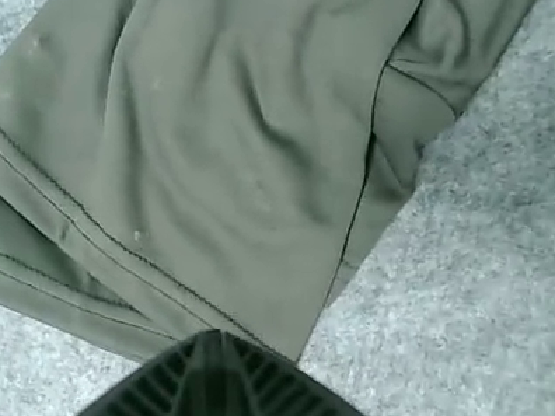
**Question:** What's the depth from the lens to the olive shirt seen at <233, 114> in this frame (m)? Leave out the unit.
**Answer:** 0.231

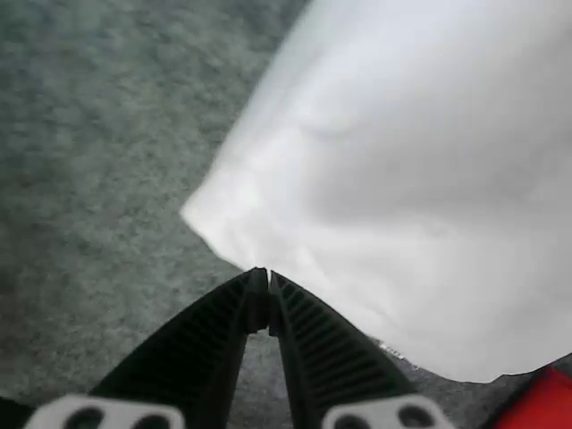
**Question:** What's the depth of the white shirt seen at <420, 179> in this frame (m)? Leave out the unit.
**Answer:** 0.162

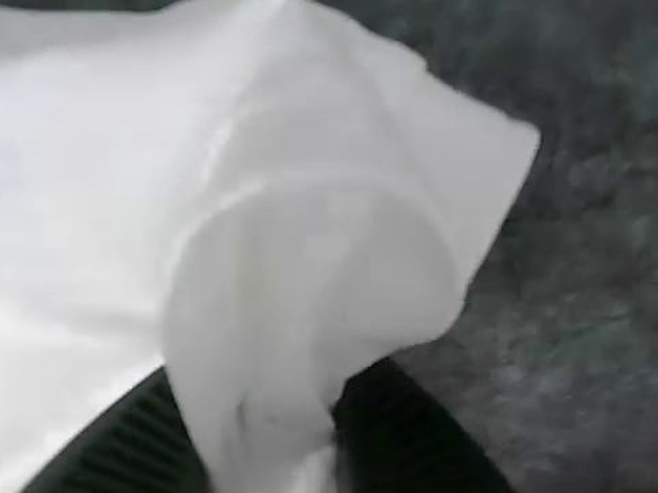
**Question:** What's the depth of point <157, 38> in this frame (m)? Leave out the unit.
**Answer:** 0.094

